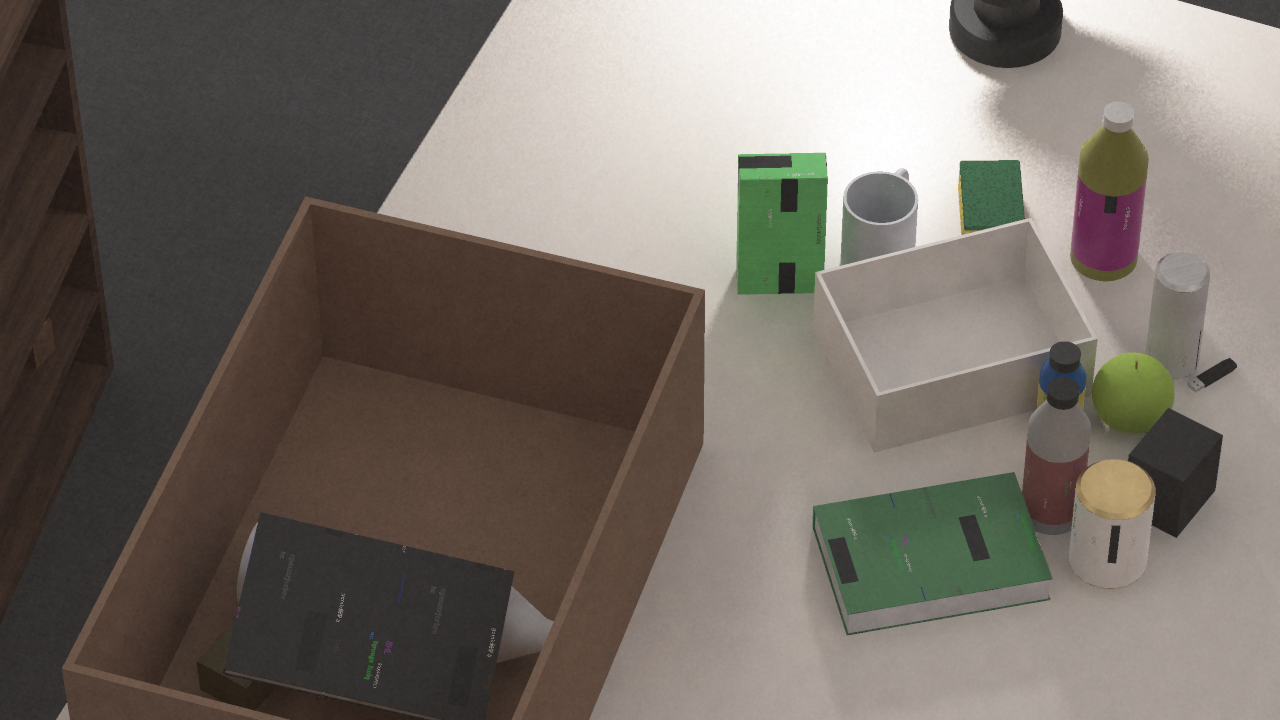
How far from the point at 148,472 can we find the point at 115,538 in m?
0.105

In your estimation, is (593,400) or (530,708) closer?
(530,708)

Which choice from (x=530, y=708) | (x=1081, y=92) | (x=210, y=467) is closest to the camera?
(x=530, y=708)

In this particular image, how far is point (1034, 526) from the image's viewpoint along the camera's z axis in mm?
4351

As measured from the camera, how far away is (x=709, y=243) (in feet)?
15.120

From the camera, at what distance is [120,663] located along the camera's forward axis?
4100mm

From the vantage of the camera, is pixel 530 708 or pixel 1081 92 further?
pixel 1081 92

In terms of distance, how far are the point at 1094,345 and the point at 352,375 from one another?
0.728m

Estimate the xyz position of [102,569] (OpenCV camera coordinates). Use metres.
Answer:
(-0.618, 0.241, 5.232)

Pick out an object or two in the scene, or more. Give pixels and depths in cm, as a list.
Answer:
- box (1179, 468): 429.7 cm
- can (1111, 523): 423.0 cm

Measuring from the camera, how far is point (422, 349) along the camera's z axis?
444.8cm

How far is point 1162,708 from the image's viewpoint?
421.1cm

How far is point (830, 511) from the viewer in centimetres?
433.0

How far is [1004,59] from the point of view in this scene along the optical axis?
476.2 centimetres

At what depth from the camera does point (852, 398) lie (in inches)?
175.16

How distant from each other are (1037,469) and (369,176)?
1.571 meters

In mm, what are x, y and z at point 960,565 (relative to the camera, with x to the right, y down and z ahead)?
(302, 193, 4285)

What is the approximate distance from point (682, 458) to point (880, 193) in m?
0.394
